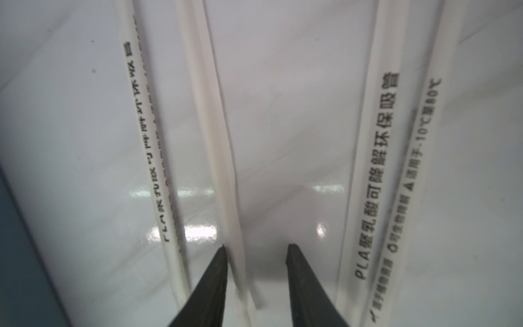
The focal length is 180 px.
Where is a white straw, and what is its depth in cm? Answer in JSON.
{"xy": [402, 224], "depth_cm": 8.9}
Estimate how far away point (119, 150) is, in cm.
9.3
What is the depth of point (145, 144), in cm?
9.1
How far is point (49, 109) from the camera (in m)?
0.092
